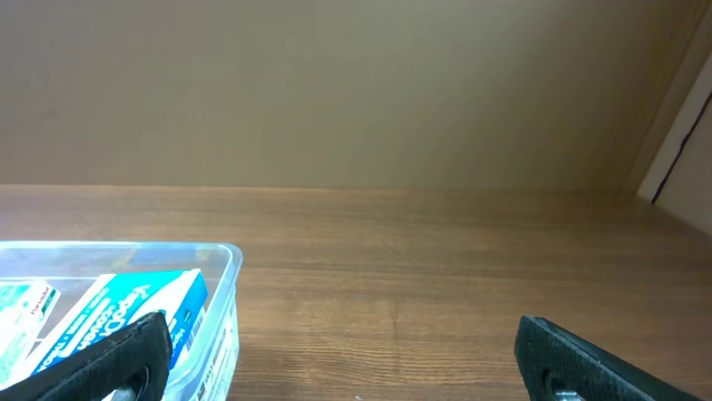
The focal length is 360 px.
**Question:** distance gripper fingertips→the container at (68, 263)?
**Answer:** About 307 mm.

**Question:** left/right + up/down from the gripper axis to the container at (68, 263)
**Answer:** Left by 235 mm / down by 99 mm.

